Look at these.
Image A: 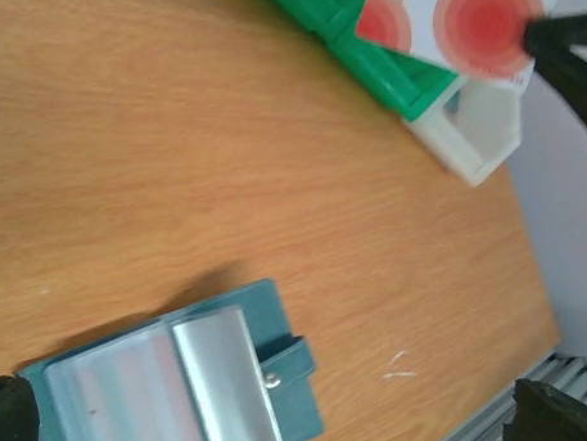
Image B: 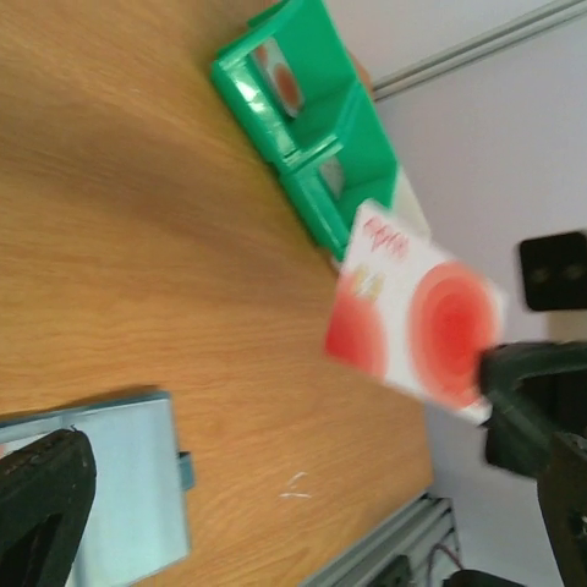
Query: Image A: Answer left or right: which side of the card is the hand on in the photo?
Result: left
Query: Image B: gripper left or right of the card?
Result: left
